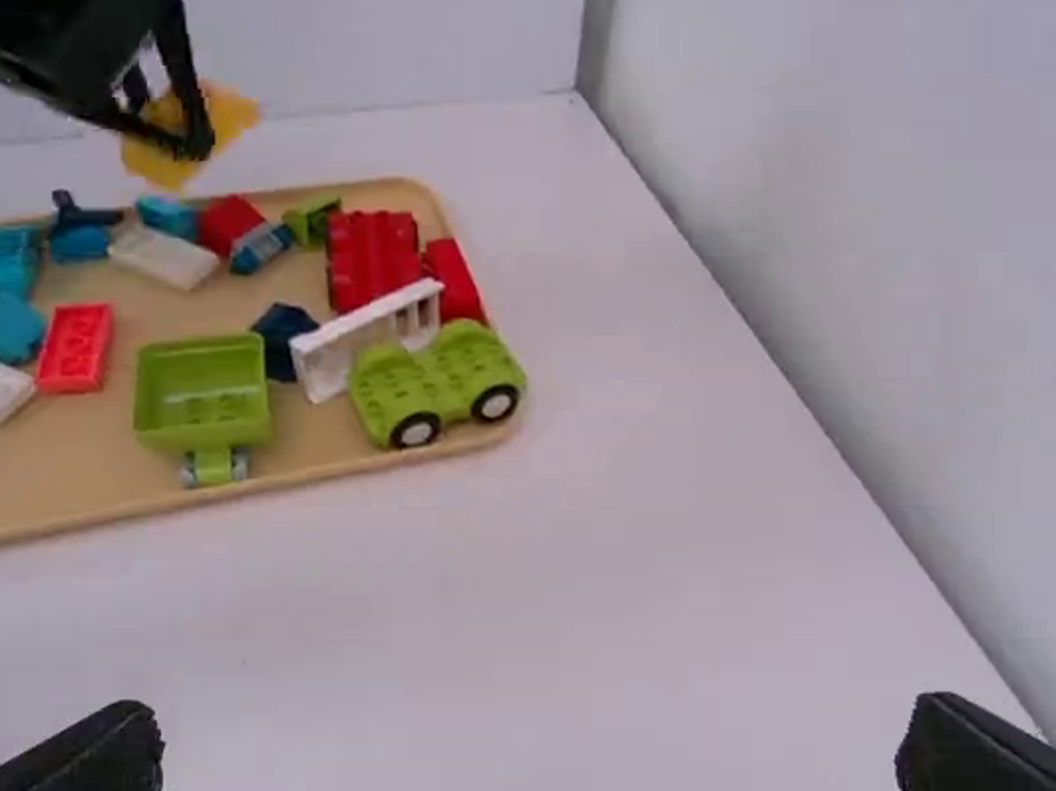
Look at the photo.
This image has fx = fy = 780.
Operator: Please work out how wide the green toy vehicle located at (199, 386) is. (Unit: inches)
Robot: approx. 2.6 in
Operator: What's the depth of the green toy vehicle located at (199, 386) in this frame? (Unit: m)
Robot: approx. 0.424 m
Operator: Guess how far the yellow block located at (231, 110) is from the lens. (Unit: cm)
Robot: approx. 37.2 cm
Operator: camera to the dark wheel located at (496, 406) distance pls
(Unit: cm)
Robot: approx. 44.3 cm
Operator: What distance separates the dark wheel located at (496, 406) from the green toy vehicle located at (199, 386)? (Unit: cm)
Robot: approx. 16.2 cm
